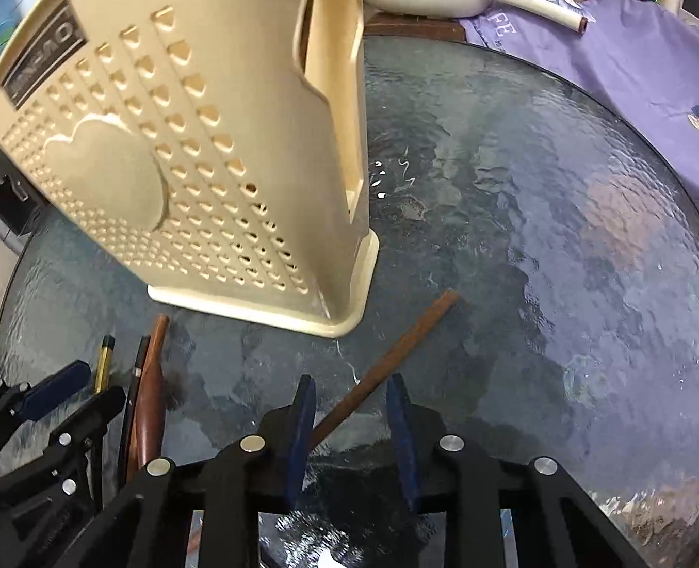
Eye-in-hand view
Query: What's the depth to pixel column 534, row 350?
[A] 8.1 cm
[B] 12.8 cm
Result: B
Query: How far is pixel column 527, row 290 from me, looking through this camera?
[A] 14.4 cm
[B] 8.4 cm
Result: A
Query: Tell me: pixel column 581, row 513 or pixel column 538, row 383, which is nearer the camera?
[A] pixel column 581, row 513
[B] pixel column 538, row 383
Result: A
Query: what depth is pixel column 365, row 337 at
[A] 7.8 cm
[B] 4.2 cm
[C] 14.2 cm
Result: C
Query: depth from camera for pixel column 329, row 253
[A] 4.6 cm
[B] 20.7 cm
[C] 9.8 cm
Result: C
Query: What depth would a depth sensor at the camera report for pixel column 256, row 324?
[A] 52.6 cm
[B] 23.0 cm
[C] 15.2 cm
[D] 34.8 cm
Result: C
